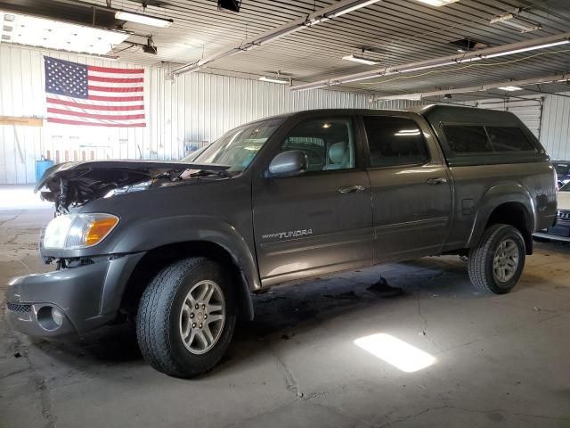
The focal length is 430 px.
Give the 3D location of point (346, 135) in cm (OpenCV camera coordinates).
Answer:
(53, -68, 371)

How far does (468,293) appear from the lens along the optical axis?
4.81 m

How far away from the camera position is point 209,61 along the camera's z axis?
13242 mm

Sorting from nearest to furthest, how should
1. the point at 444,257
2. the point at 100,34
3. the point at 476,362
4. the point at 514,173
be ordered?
1. the point at 476,362
2. the point at 514,173
3. the point at 444,257
4. the point at 100,34

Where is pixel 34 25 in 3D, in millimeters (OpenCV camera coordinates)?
(-5738, -4311, 9867)

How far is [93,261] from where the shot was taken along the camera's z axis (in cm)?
263

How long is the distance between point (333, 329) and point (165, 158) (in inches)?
568

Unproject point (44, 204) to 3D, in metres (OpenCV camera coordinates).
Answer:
(-6.80, -0.27, 12.22)

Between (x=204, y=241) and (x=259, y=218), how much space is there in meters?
0.43

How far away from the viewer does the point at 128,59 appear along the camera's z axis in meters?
14.7

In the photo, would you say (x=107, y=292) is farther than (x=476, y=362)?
No

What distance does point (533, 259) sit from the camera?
21.6 feet

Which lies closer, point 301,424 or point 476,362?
point 301,424

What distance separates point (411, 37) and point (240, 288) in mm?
10513

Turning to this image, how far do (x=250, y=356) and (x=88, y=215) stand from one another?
1543mm

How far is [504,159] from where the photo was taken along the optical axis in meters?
4.67

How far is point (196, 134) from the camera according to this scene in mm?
17000

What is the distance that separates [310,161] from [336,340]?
4.84 feet

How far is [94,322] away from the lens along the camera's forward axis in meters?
2.62

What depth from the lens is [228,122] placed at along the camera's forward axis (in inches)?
701

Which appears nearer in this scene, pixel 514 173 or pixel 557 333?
pixel 557 333

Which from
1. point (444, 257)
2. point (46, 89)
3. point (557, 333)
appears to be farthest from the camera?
point (46, 89)

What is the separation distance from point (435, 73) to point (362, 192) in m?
13.9
